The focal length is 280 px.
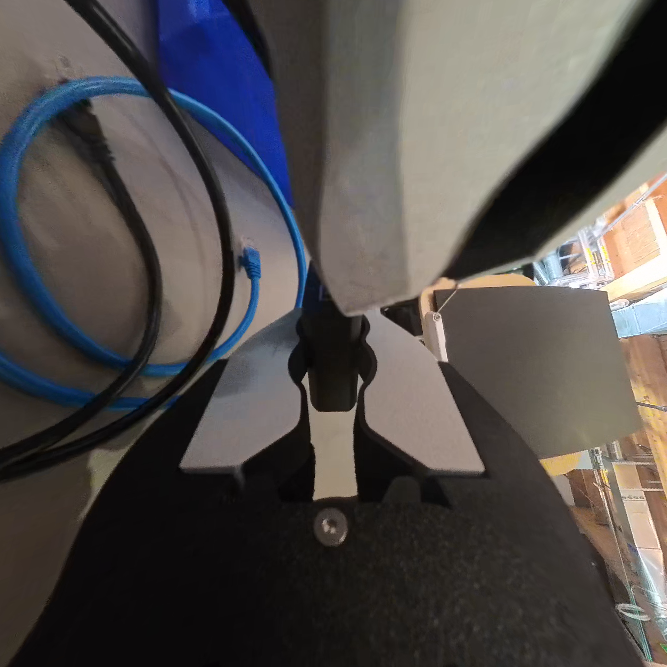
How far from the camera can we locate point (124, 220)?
147 millimetres

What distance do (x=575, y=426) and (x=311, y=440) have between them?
477 millimetres

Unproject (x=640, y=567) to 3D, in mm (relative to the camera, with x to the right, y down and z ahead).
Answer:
(4224, 3216, 3852)

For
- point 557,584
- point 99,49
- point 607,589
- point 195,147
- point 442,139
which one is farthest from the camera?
point 607,589

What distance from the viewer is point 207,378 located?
0.086m

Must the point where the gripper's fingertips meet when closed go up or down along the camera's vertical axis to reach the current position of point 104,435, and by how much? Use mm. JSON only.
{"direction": "down", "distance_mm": 53}

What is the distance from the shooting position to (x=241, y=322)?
20.3cm

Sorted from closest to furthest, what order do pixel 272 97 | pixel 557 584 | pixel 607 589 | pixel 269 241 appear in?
pixel 557 584 < pixel 272 97 < pixel 269 241 < pixel 607 589

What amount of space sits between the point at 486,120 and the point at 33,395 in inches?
6.04

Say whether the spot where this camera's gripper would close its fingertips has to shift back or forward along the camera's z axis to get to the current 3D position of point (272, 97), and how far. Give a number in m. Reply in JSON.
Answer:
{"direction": "forward", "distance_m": 0.052}

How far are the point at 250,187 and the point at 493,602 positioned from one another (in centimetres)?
30.3

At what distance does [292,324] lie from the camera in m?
0.112

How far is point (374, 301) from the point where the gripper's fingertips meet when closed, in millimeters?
95

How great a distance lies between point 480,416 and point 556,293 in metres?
0.600

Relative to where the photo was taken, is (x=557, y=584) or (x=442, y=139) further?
(x=557, y=584)

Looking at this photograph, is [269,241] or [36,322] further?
[269,241]

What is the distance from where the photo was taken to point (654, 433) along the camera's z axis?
3.843 m

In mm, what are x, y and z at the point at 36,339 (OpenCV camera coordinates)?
(-114, 2, 108)

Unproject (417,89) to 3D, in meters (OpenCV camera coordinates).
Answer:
(0.007, -0.019, 0.022)

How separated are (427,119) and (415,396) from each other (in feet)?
0.229

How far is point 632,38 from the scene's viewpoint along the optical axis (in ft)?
0.124

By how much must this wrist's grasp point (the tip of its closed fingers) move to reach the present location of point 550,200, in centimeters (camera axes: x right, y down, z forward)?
(4.0, -1.4, -9.3)

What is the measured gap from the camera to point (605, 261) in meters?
4.003

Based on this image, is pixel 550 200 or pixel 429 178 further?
pixel 550 200

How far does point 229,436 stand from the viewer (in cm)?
6.9

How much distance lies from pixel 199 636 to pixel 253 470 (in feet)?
0.090

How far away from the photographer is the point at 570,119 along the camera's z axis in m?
0.045
